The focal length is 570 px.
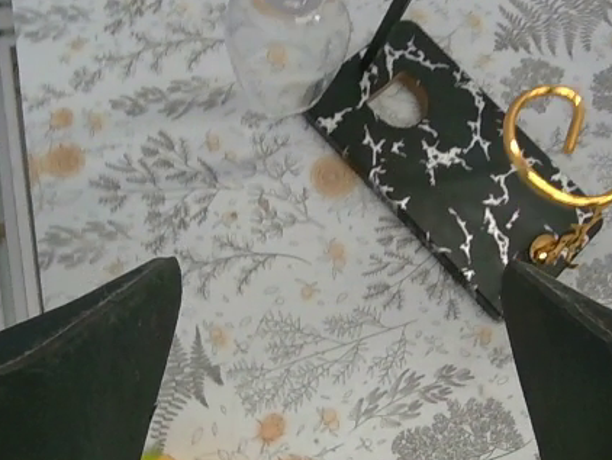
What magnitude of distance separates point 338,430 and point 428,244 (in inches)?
6.47

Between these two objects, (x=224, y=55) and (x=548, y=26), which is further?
(x=548, y=26)

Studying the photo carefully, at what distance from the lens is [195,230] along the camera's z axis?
0.474m

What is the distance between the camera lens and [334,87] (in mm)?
492

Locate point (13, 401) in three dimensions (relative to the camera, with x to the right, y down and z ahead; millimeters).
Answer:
(-39, 23, 79)

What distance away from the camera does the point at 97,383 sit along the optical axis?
105mm

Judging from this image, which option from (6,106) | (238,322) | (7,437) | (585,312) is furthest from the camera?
(6,106)

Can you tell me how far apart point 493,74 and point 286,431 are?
373mm

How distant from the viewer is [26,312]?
1.490 ft

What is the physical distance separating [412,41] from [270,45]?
0.730ft

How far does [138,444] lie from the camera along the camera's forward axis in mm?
125

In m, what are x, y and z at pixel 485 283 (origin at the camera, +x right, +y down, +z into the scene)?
(0.148, 0.044, 0.463)

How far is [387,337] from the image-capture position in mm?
467

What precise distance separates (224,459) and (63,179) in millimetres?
256

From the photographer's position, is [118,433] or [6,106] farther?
[6,106]

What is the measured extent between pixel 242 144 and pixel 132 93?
105 millimetres

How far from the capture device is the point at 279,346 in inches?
18.06

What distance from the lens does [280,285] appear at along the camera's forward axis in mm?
470

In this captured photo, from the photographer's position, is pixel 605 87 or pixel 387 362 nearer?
pixel 387 362

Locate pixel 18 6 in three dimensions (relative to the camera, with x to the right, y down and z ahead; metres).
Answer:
(-0.253, -0.197, 0.507)

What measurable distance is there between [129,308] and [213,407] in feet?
1.144

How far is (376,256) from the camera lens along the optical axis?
48.2cm

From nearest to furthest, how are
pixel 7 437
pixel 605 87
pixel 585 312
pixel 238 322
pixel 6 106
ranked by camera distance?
pixel 7 437 → pixel 585 312 → pixel 238 322 → pixel 6 106 → pixel 605 87
